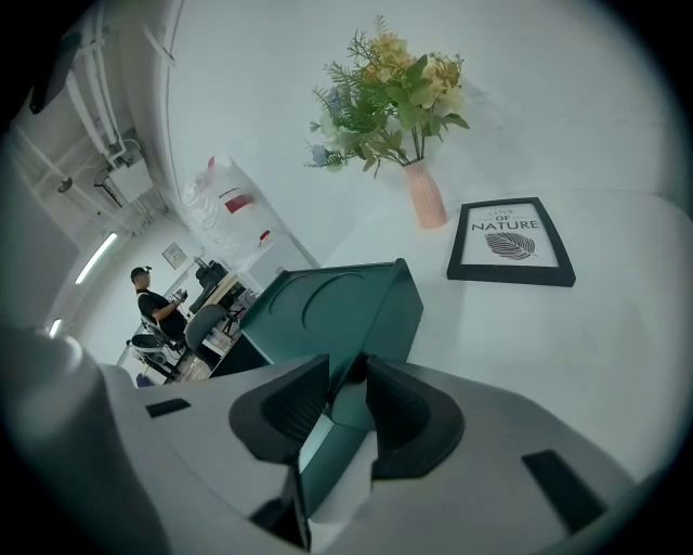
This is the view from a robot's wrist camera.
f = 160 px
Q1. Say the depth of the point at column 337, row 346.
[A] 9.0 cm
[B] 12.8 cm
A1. B

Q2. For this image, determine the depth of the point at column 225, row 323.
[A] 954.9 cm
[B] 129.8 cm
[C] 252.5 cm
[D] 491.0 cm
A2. C

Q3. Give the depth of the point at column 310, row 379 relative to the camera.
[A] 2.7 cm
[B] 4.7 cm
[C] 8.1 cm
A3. C

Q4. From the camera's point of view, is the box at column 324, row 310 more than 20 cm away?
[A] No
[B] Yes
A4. A

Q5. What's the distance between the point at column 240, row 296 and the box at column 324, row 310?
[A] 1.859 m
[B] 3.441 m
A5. B

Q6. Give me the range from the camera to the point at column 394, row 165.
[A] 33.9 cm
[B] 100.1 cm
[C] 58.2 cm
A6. A

